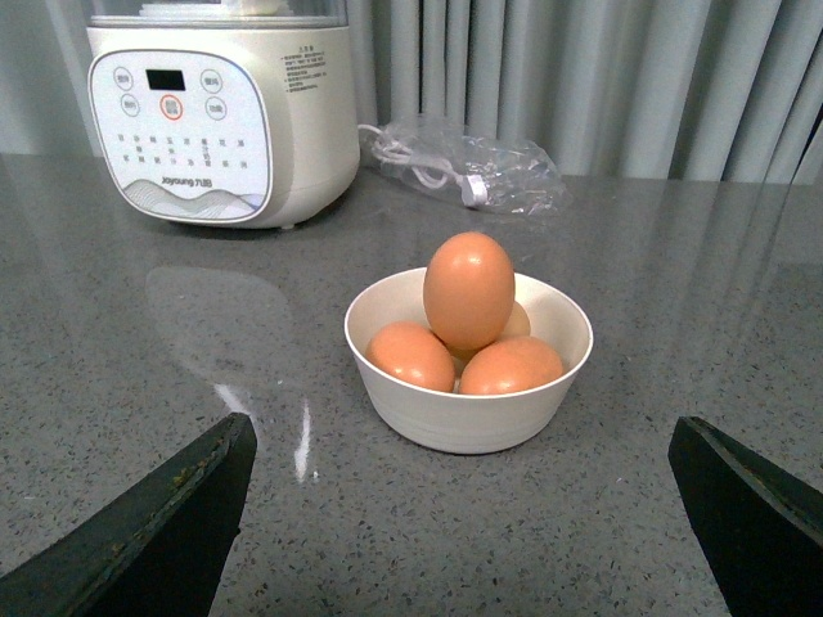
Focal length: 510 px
Determine the physical width of the egg. Answer in meters. Number only. 0.042
Give me the depth of the white bowl. Answer in meters. Number only. 0.214
the depth at the egg? Answer in meters. Number only. 0.229
